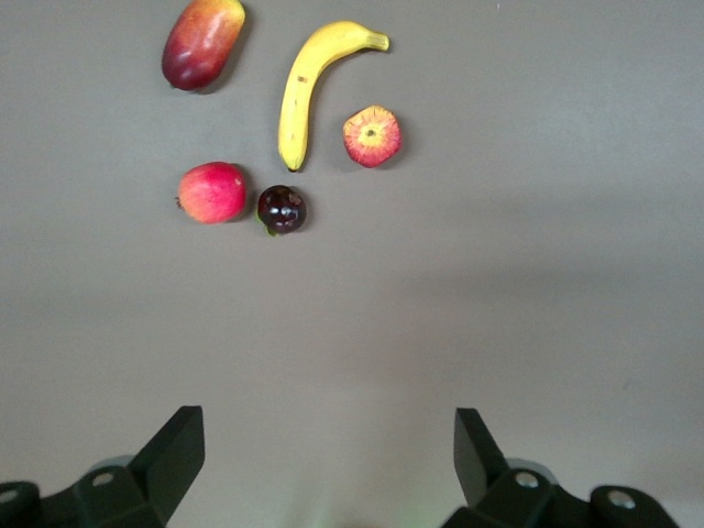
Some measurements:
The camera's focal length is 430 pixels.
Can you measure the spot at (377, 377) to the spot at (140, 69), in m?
roughly 0.516 m
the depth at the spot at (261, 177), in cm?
roughly 55.8 cm
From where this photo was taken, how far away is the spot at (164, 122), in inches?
roughly 21.6 in
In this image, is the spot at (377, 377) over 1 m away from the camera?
no
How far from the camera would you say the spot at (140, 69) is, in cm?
roughly 53.4 cm
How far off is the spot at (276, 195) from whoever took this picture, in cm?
roughly 51.5 cm
